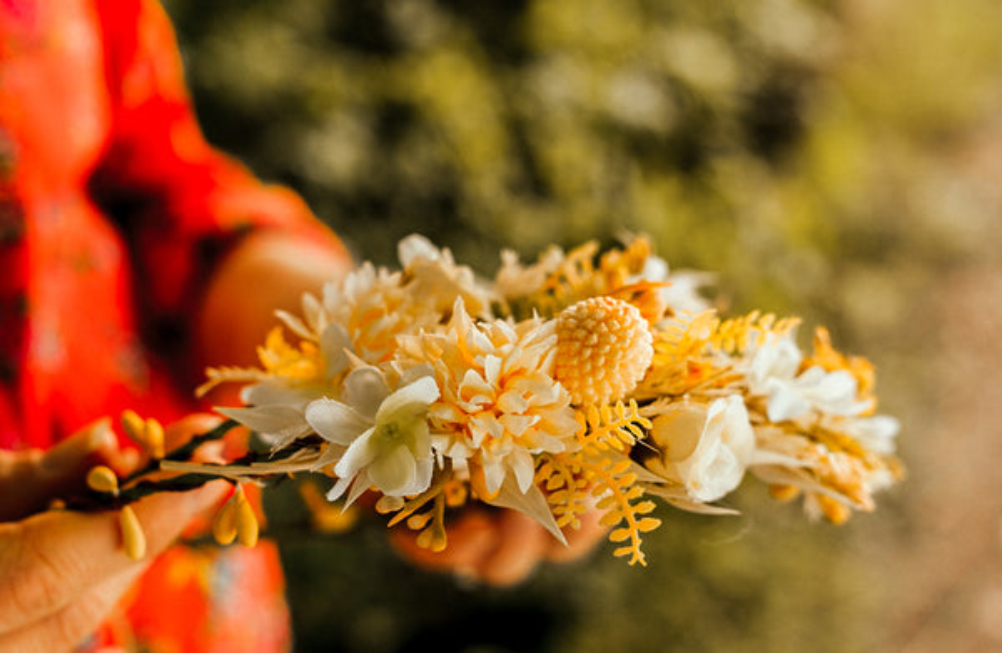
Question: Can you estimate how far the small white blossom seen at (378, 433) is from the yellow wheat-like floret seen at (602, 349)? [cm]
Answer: 5.9 cm.

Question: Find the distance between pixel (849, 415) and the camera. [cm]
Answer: 31.2 cm.

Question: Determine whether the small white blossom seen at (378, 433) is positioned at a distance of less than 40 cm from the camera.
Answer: Yes.

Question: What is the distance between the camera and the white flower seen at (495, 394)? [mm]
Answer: 269 mm.

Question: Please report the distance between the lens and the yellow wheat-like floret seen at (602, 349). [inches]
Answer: 10.7 in.

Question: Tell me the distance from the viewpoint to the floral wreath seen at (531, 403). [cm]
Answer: 27.1 cm.

